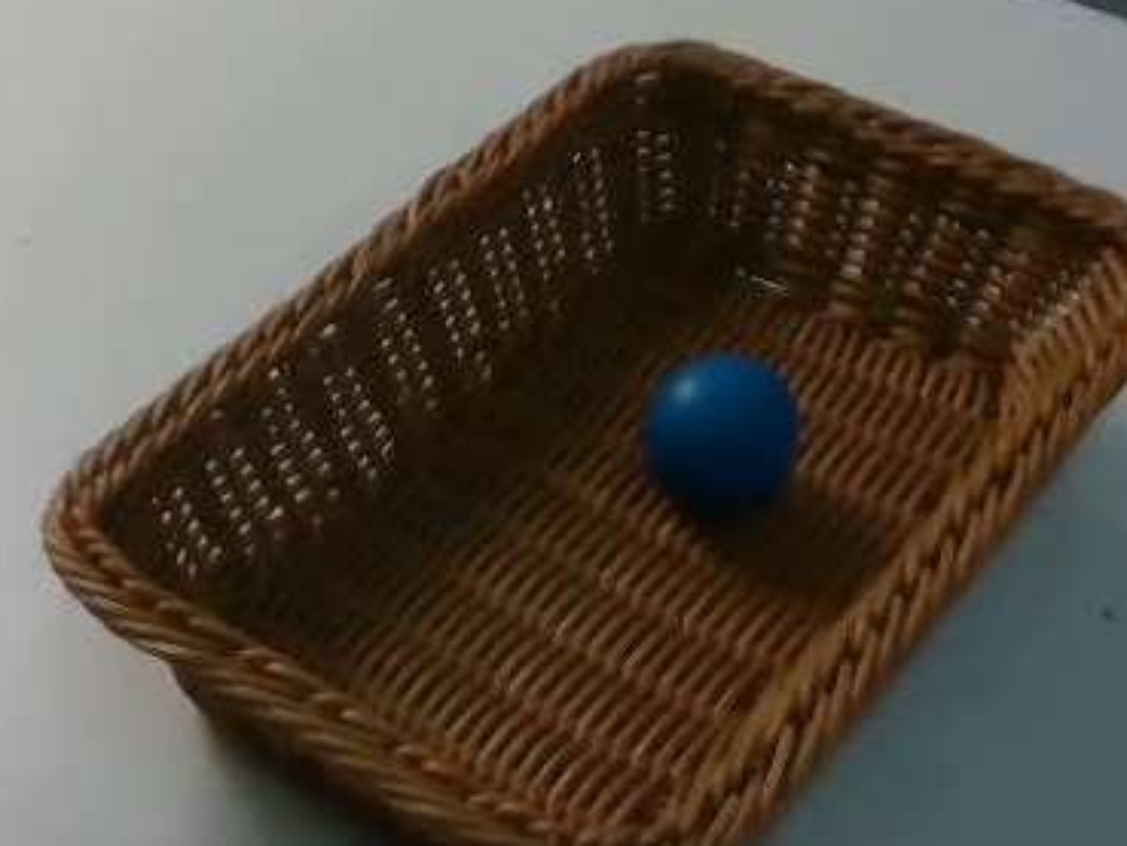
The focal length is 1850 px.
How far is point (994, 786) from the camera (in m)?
0.482
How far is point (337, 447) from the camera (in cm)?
53.8
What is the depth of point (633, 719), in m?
0.488
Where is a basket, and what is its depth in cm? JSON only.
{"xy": [389, 539], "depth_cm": 53.7}
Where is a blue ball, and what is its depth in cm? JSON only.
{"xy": [722, 419], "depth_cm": 51.2}
